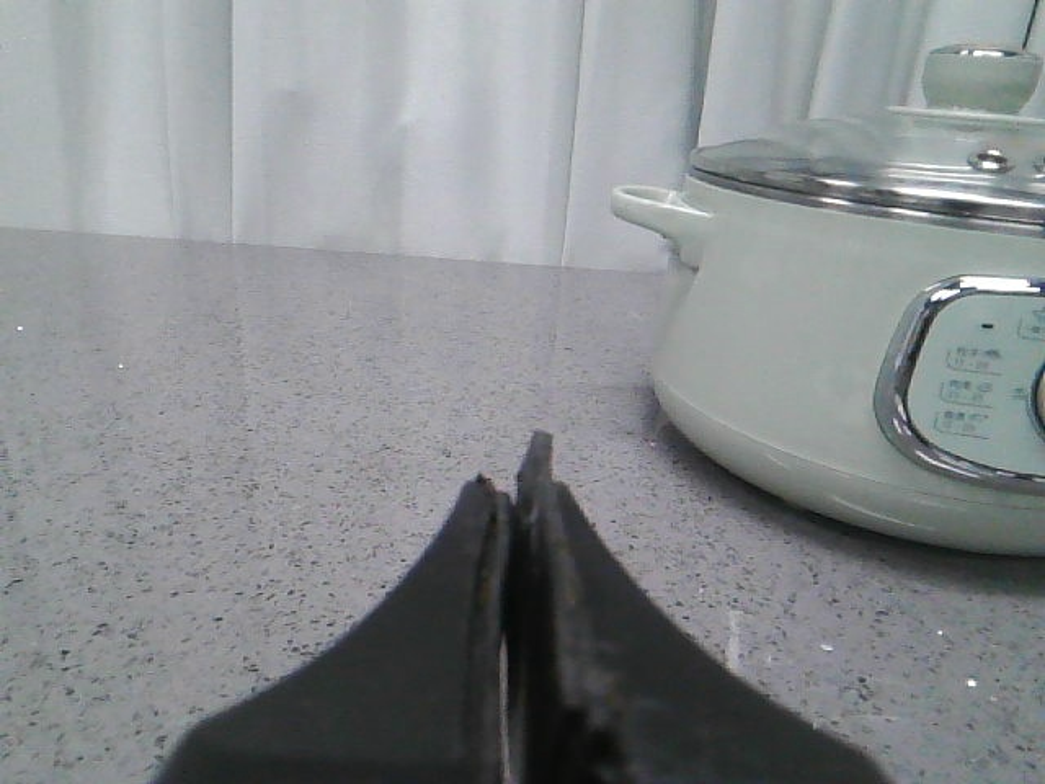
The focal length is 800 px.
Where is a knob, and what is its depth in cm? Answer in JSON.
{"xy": [973, 77], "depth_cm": 34.1}
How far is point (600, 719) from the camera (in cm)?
6.2
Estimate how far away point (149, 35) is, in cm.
69.1
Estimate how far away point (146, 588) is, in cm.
26.6
